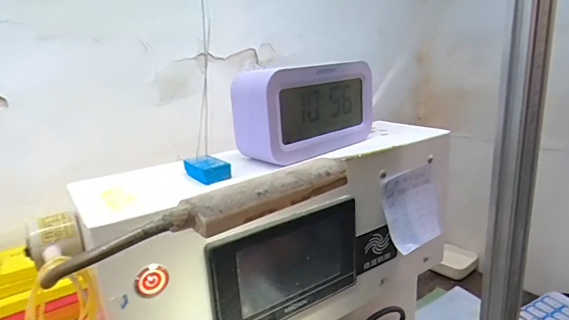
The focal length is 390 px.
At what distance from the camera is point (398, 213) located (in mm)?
379

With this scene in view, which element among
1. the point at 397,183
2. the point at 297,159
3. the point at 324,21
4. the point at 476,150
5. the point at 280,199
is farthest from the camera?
the point at 324,21

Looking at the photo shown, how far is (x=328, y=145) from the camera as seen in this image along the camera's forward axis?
1.133 ft

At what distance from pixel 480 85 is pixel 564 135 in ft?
0.482

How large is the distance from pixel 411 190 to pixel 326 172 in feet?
0.684

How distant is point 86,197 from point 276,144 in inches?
5.54

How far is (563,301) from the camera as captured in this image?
1.987 ft

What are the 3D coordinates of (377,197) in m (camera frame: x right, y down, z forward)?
(0.086, 0.035, 0.363)

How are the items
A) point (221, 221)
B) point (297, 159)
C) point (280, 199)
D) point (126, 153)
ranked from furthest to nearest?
point (126, 153) → point (297, 159) → point (280, 199) → point (221, 221)

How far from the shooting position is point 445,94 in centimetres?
72.2

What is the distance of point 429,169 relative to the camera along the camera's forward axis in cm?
40.1

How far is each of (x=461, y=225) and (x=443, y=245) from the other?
0.055 m

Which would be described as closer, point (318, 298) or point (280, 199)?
point (280, 199)

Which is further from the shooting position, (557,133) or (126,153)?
(557,133)

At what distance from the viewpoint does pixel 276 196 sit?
0.610 feet

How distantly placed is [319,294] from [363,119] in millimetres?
171

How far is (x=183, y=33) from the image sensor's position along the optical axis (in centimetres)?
51.5

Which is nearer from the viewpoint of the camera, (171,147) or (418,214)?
(418,214)

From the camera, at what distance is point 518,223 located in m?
0.332

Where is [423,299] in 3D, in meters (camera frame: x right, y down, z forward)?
(0.239, 0.241, 0.679)

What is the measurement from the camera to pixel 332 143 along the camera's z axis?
0.350 meters

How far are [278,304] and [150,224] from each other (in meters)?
0.182

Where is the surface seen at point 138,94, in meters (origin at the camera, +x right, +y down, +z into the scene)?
(-0.187, -0.085, 0.504)
